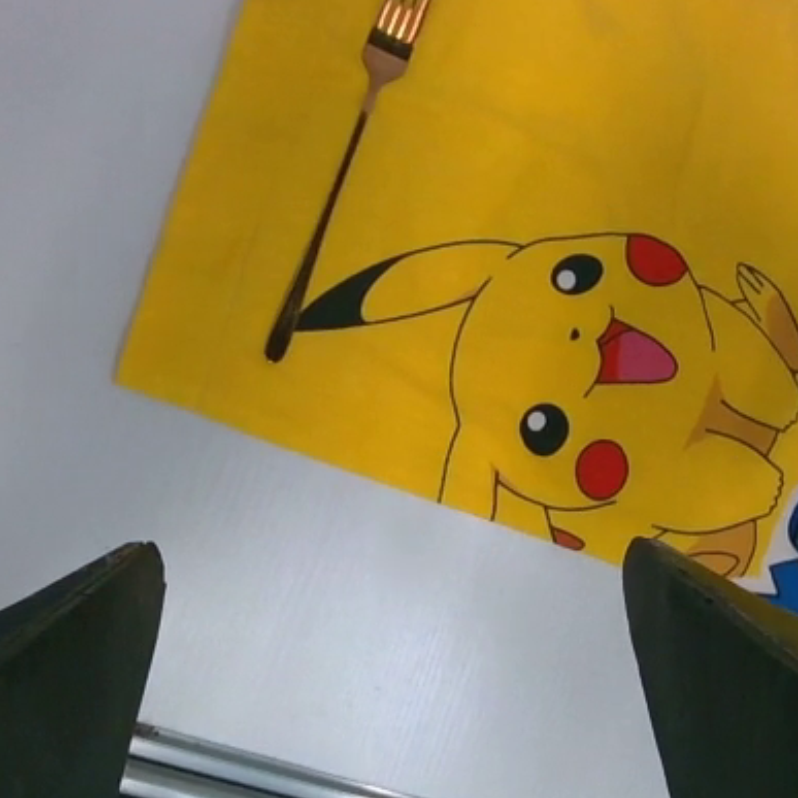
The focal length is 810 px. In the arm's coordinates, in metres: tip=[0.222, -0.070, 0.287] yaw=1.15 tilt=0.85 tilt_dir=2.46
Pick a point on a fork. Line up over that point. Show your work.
Fork: pixel (345, 168)
Where the gripper would land: (246, 464)
Gap right in the image ≈ 0.051 m
Gap up in the image ≈ 0.151 m
Image right, in the arm's axes = (cos(yaw), sin(yaw)) = (cos(1.15), sin(1.15)) = (0.408, 0.913)
Image up, in the arm's axes = (-sin(yaw), cos(yaw)) = (-0.913, 0.408)
Move = gap right × image right + gap up × image up = 0.051 × (0.408, 0.913) + 0.151 × (-0.913, 0.408) = (-0.117, 0.108) m
Target = tip + move = (0.222, -0.070) + (-0.117, 0.108) = (0.105, 0.038) m
Length of the move = √((-0.117)² + 0.108²) = 0.159 m
Lined up before the move (within 0.02 m)? 0.159 ≥ 0.02, so no
